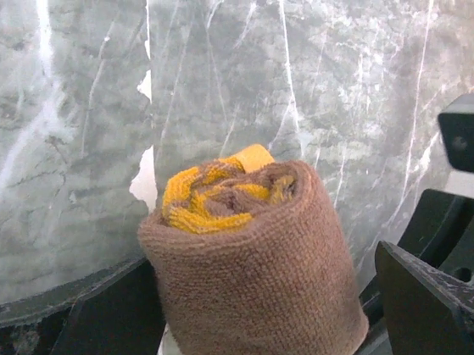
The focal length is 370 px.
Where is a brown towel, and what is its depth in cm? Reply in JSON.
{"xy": [259, 291], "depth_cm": 10.3}
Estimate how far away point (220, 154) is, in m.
0.166
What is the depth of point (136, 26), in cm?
13.6
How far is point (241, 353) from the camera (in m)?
0.112
